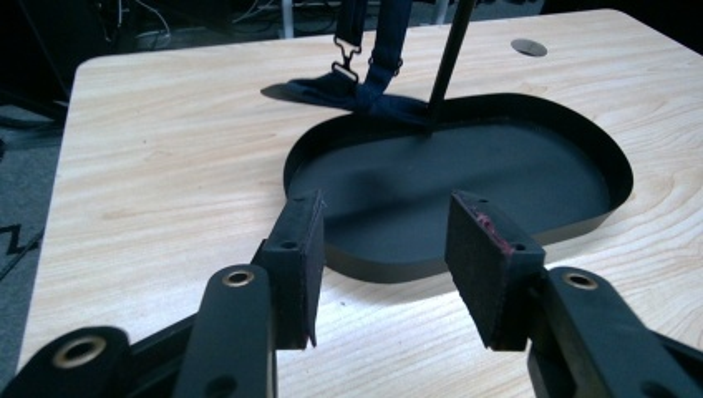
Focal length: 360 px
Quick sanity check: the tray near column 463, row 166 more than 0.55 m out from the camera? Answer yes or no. no
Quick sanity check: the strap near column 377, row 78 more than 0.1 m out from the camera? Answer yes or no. yes
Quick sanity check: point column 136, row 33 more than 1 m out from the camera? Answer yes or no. yes
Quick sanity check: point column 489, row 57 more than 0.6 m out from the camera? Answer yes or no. no
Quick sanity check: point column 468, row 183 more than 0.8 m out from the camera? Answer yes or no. no
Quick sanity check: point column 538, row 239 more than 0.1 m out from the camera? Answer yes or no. yes
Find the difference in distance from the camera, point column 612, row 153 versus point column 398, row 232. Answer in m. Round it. 0.05 m
